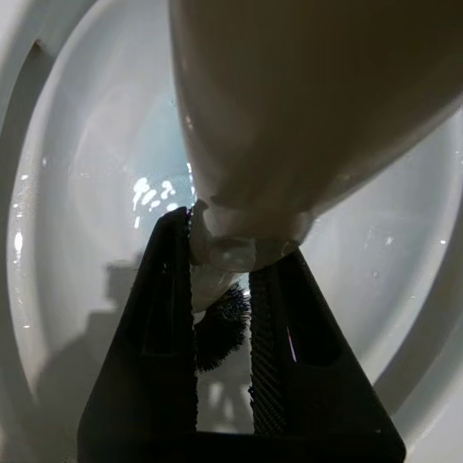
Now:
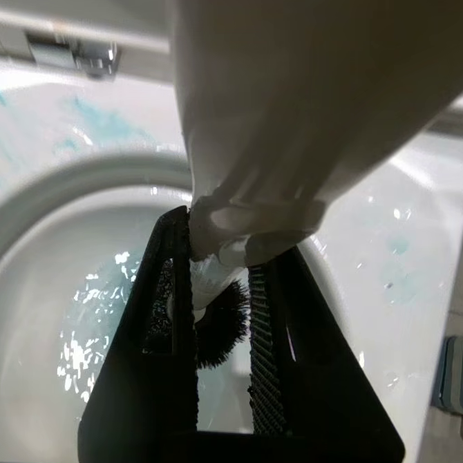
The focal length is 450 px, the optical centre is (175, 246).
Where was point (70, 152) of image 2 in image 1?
out of view
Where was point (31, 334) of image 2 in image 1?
[112, 117]
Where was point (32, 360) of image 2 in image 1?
[109, 149]
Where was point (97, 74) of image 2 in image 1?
out of view
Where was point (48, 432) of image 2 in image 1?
[116, 235]
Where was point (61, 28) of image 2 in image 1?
out of view
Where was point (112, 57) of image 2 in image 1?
out of view
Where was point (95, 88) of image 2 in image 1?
out of view
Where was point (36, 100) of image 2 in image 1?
out of view
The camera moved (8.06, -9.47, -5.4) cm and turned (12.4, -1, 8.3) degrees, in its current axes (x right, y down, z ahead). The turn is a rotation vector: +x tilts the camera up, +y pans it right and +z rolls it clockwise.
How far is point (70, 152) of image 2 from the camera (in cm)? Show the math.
Match in image 1: out of view, so can't triangulate
Depth by eye ~ 31.1 cm
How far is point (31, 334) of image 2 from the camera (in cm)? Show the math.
Match in image 1: (112, 117)
Lens distortion: small
Without the rotation = (112, 117) rotated by (-12.4, 1, -8.3) degrees = (112, 227)
Disparity in y = 227 - 334 = -107 px
Pixels from centre = 227 - 246 = -19 px
Depth = (focal length * move down - pixels from centre * move ahead) / disparity = (450 * (-9.47) - (-19) * (-5.4)) / (-107) = (-4261.5 - 102.6) / (-107) = -4364.1 / (-107) = 40.8 cm
